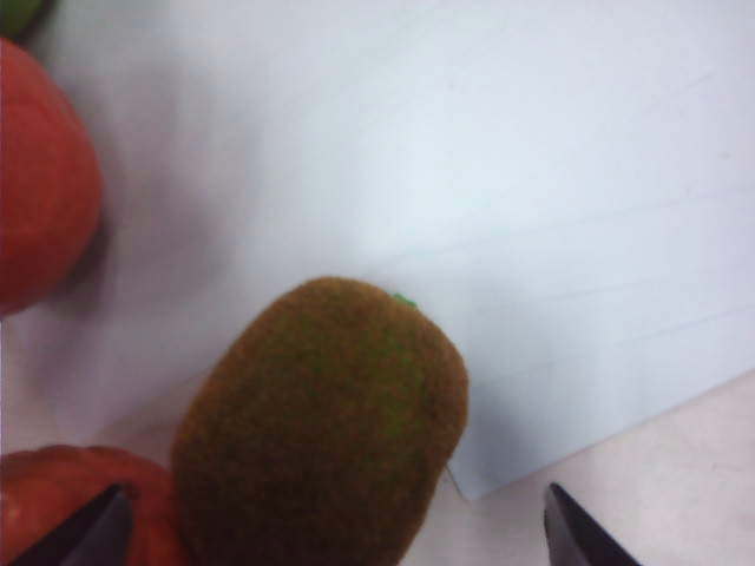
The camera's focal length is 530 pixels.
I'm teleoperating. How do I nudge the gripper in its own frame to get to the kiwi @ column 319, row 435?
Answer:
0.4 cm to the left; 0.3 cm up; 1.0 cm forward.
